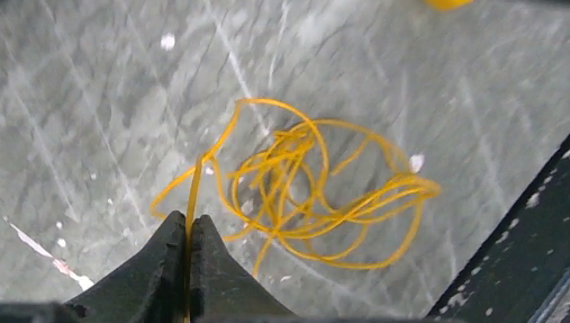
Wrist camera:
Question: For the log: distance between the point at (225, 78) and the point at (462, 68) (cm)?
Answer: 14.7 centimetres

Question: From the camera, how far is the point at (225, 78) (cm)?
Answer: 25.0 centimetres

Question: Next, the distance between the point at (259, 71) and the point at (405, 129). Give it in cm.
Answer: 9.5 centimetres

Question: Of the point at (209, 134) and the point at (405, 129), which sits deeper in the scene?
Answer: the point at (405, 129)

Question: Is the point at (462, 68) less than 50 centimetres from the camera? (Y/N)
Answer: Y

Question: How far is the point at (63, 299) located from the point at (209, 134) (cm)?
Answer: 11.0 centimetres

